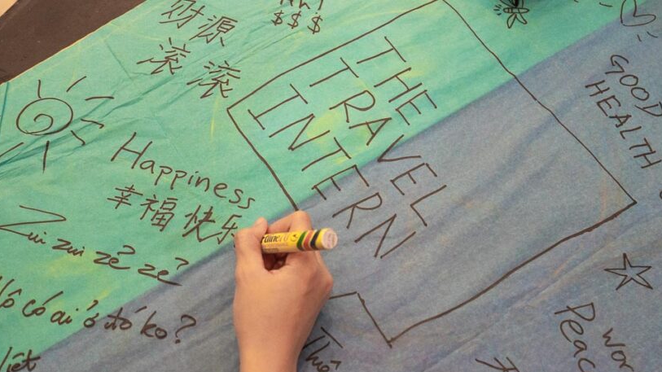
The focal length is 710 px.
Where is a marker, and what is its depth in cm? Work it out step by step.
Location: (300, 241)
Edges: (260, 244), (338, 238)
Apparent size = sqrt((338 - 260)^2 + (244 - 238)^2) = 78 px
Real size ≈ 7.5 cm
Distance = focal length * real size / apparent size = 710 * 7.5 / 78 = 68.3 cm
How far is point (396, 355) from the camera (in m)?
0.753
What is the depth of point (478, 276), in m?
0.789
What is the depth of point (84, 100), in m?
0.893
